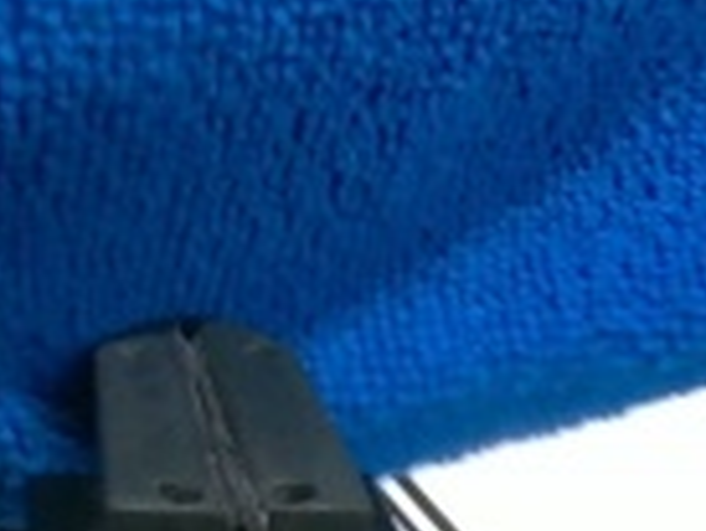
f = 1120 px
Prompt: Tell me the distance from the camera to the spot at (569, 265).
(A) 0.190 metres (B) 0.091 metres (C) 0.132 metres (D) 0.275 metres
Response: (C)

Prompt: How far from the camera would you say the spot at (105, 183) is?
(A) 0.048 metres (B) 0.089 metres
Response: (B)

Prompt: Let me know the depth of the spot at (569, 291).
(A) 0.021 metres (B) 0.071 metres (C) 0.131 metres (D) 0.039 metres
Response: (C)

